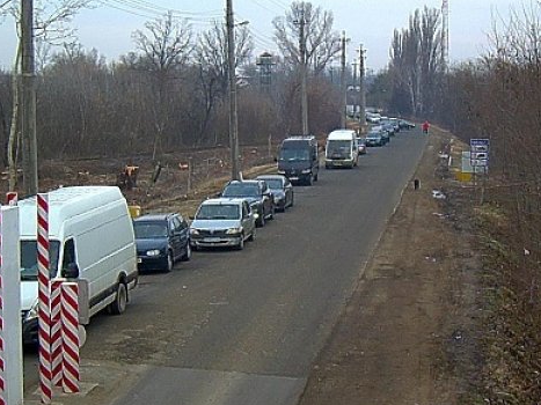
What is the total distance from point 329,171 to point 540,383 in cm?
4653

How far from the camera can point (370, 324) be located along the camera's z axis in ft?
59.6

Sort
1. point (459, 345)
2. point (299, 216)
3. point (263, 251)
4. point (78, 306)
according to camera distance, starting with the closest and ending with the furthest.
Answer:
1. point (78, 306)
2. point (459, 345)
3. point (263, 251)
4. point (299, 216)

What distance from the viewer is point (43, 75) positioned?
76619 mm

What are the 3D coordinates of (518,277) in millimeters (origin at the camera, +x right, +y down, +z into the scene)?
(5839, 1760, 22838)

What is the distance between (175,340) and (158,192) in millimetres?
31827

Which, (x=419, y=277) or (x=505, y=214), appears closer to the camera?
(x=419, y=277)

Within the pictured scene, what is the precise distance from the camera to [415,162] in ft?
224

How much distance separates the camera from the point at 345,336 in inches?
676

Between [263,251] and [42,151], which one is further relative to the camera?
[42,151]

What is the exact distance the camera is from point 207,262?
88.9ft

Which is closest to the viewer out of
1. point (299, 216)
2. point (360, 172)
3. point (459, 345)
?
point (459, 345)

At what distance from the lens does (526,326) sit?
1961 centimetres

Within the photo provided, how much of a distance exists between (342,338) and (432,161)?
53.4 metres

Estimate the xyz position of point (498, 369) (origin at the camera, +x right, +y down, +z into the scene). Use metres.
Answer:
(3.59, 2.63, 15.25)

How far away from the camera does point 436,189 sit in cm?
4905

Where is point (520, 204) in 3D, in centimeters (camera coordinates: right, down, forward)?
(634, 4, 2457)

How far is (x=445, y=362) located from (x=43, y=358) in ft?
20.5

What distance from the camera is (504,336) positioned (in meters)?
17.9

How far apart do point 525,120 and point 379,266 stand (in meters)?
5.23

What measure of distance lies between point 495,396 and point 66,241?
7.85 meters

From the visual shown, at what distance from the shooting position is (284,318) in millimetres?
18670

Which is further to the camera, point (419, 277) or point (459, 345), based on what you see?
point (419, 277)
